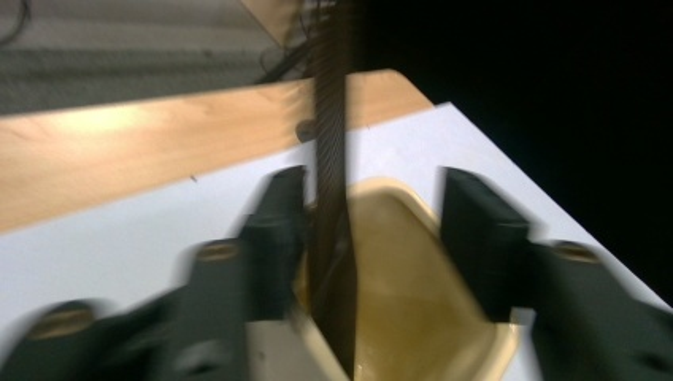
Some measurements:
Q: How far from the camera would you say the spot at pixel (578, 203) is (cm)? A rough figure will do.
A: 99
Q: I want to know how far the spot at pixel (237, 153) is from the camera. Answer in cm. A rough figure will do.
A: 30
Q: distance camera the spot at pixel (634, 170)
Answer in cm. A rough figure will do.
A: 88
